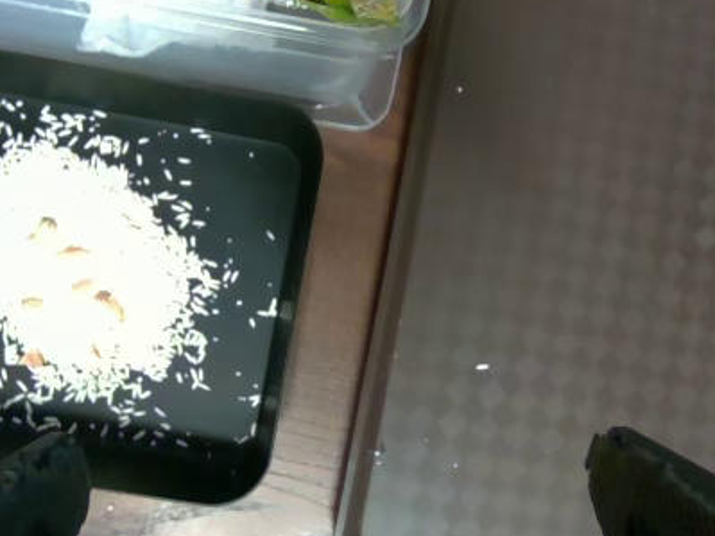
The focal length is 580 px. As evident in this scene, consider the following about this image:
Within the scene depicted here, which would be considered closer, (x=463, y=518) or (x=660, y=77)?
(x=463, y=518)

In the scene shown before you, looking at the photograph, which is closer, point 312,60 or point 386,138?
point 312,60

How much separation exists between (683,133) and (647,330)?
11.4 cm

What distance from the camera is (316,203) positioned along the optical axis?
0.296m

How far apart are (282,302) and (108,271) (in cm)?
9.1

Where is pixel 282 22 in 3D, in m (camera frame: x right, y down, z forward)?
(-0.027, -0.089, 0.207)

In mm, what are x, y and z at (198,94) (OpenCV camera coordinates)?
(-80, -87, 285)

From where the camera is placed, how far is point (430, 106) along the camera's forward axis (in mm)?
319

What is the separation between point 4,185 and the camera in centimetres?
29.3

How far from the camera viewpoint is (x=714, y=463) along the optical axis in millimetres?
323

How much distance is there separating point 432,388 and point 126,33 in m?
0.225

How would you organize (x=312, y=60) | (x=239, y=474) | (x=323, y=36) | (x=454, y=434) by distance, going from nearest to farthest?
(x=323, y=36), (x=312, y=60), (x=239, y=474), (x=454, y=434)

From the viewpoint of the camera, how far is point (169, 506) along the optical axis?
0.963 feet

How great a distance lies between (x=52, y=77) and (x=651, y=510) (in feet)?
1.012

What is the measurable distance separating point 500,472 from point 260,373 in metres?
0.137

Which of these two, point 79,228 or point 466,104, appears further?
point 466,104

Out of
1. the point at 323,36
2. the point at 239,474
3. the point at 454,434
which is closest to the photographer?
the point at 323,36

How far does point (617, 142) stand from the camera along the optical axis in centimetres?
32.9

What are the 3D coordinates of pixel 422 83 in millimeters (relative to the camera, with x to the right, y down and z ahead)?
(35, -101, 319)

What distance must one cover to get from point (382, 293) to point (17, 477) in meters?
0.241

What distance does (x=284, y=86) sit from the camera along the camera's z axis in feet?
0.917

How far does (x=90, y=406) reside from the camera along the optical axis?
290 millimetres

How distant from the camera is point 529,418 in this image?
0.315 m
